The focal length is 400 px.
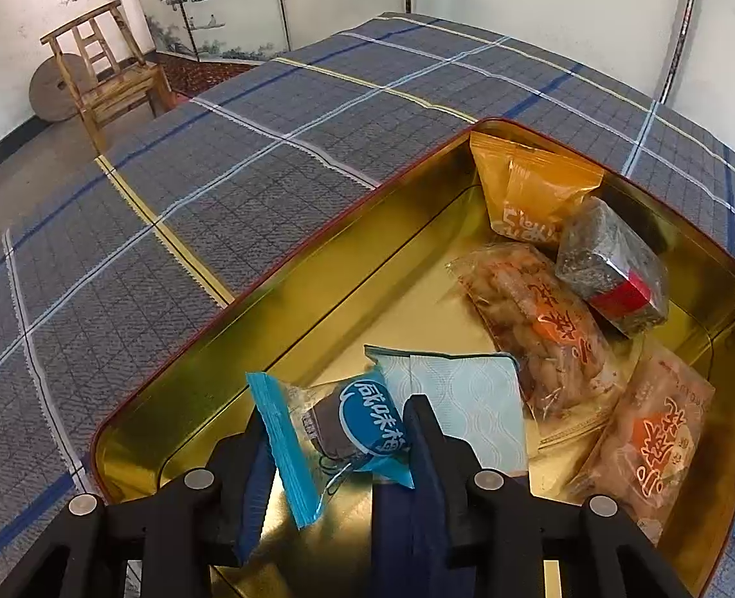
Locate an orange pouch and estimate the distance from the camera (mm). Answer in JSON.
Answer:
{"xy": [526, 199], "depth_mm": 176}

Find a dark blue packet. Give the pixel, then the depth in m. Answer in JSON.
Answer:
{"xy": [411, 572], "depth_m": 0.102}

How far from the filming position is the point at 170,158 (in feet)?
0.862

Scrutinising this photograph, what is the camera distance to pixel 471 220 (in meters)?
0.210

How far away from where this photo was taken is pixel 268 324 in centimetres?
14.1

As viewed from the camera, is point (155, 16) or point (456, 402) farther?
point (155, 16)

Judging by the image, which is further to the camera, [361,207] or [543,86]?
[543,86]

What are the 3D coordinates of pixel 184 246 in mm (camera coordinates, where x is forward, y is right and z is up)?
(205, -103, 30)

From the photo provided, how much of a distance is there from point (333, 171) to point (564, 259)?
150 mm

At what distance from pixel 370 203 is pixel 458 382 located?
0.246 ft

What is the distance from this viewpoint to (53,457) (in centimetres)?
13.2

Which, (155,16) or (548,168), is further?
(155,16)

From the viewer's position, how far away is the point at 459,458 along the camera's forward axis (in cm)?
8.6

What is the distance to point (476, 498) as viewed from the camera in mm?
72

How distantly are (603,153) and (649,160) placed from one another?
0.052 meters

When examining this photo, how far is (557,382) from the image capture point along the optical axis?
137 millimetres

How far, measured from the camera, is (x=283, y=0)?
2.838 ft

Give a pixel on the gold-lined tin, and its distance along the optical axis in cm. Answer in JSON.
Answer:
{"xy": [274, 304], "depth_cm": 13.7}

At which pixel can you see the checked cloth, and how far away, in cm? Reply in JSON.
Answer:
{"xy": [144, 226], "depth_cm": 21.8}

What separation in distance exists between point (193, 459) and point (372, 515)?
0.245 ft

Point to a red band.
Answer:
(623, 297)

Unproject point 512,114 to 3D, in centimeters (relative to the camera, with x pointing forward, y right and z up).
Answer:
(28.6, 12.2, 15.1)
